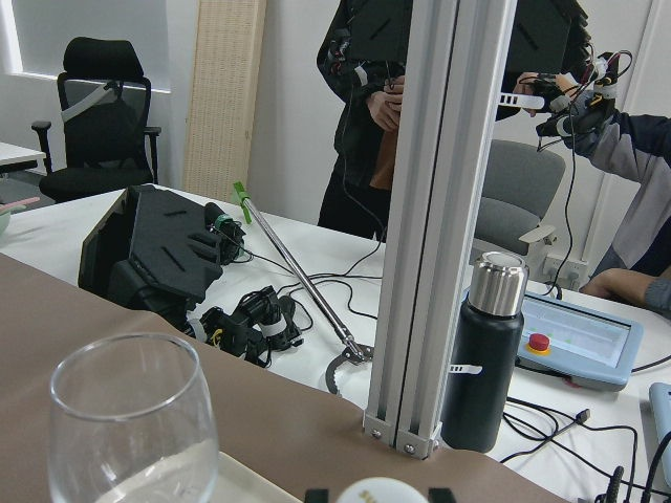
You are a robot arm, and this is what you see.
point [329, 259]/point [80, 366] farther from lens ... Point [329, 259]
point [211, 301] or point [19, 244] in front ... Point [211, 301]
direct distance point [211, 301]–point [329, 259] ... 32.5 cm
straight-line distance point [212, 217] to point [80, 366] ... 82.1 cm
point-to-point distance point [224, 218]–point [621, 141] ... 99.8 cm
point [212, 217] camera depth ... 102.2 cm
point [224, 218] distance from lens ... 102.1 cm
